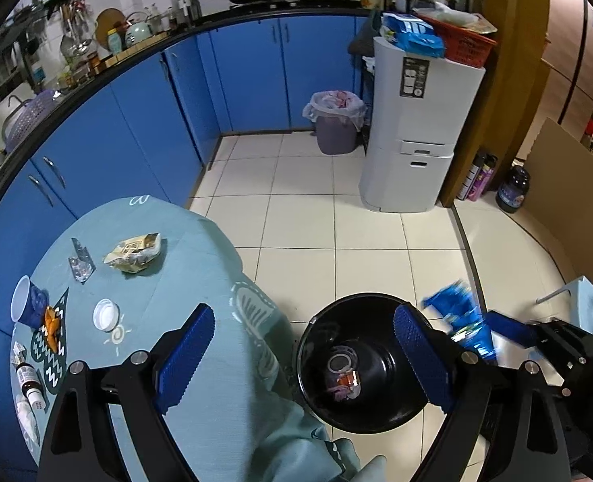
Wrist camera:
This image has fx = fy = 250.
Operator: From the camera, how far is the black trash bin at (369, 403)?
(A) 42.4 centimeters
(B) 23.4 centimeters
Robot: (A) 42.4 centimeters
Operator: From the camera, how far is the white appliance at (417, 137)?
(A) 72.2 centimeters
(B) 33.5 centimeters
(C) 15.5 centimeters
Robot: (A) 72.2 centimeters
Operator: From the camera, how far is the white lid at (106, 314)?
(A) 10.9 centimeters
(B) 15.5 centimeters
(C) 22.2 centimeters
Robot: (C) 22.2 centimeters
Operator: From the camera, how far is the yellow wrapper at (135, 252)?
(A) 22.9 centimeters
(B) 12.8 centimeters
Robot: (A) 22.9 centimeters
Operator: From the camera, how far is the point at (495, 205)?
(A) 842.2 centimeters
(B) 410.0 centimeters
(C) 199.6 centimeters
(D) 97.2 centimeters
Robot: (D) 97.2 centimeters
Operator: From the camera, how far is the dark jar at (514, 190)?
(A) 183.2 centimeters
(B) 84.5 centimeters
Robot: (B) 84.5 centimeters
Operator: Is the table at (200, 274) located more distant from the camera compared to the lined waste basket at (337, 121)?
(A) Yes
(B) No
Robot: (B) No
